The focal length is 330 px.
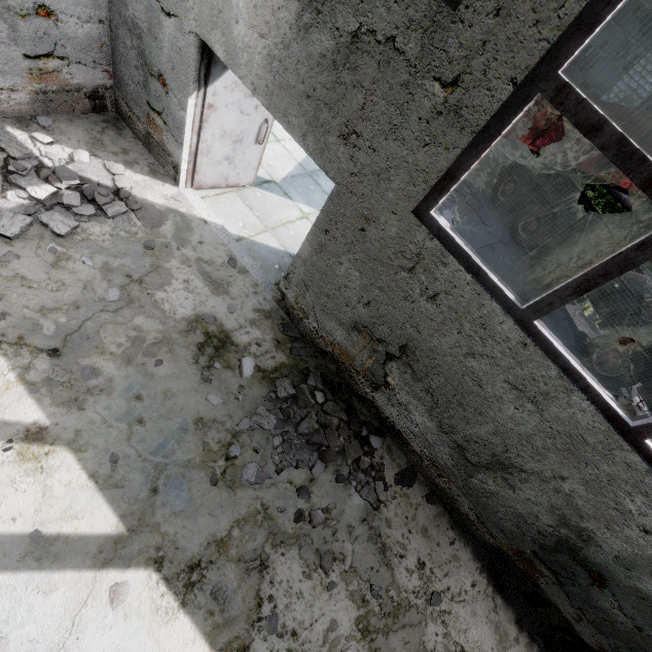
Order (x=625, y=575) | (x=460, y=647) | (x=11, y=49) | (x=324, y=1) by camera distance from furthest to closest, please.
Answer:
(x=11, y=49) > (x=460, y=647) > (x=625, y=575) > (x=324, y=1)

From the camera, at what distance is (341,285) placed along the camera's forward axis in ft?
13.2

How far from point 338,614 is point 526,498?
2.42 m

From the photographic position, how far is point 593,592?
12.2ft

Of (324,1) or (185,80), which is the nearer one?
(324,1)

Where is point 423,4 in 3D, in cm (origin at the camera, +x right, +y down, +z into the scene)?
(68, -224, 229)

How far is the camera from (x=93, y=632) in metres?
2.72

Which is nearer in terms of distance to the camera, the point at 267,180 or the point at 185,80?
the point at 185,80

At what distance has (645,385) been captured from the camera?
720 centimetres

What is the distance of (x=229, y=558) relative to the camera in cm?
335

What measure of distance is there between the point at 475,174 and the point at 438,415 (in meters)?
10.4

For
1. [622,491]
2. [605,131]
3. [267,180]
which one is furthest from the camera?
[267,180]

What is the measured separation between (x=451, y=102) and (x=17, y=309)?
468 centimetres

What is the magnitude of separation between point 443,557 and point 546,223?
914cm

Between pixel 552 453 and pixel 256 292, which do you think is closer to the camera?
pixel 552 453

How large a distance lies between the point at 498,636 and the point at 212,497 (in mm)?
4023

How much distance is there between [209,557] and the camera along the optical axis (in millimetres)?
3281

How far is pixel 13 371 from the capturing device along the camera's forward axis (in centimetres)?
332

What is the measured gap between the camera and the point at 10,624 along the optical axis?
2.56 m

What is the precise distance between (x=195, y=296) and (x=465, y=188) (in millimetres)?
9533

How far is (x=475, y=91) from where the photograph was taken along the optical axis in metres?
2.33

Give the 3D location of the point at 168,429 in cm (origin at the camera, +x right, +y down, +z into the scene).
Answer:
(-176, 115, 366)

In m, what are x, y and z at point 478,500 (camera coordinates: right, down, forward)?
(1.96, 2.24, 4.23)
